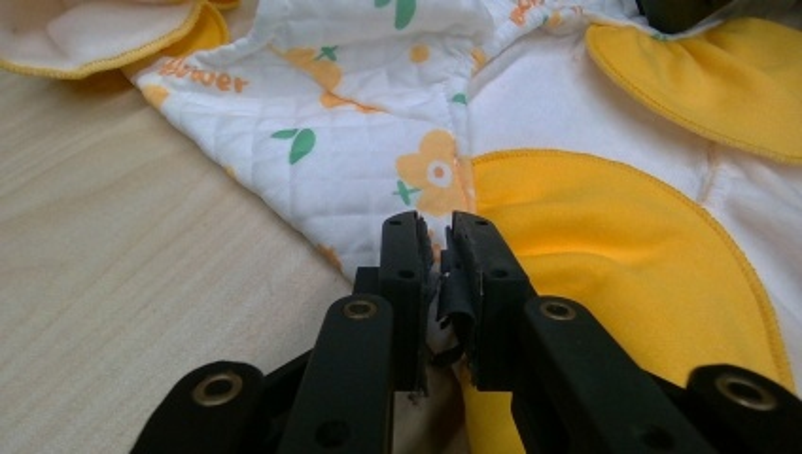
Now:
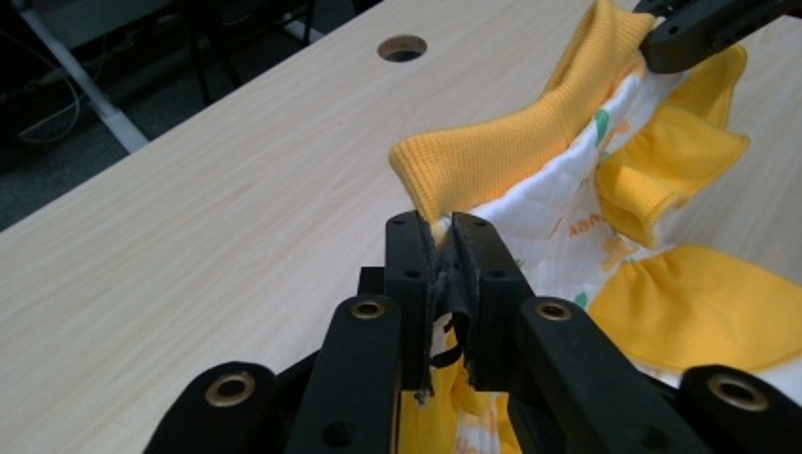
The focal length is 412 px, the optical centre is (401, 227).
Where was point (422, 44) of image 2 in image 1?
out of view
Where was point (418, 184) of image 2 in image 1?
moved
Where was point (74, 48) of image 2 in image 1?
out of view
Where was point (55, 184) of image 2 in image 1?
out of view
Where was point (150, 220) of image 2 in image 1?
out of view
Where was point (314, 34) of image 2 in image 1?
out of view
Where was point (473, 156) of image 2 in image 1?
out of view
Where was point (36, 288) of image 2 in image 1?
out of view
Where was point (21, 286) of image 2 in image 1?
out of view
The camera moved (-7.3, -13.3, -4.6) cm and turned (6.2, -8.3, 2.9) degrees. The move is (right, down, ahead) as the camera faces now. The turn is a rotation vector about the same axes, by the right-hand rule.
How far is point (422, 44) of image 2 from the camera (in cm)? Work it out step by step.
In image 1: out of view, so can't triangulate
Estimated depth ≈ 42.2 cm
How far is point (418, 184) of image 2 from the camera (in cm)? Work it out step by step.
In image 1: it moved, so can't triangulate
Estimated depth ≈ 9.4 cm
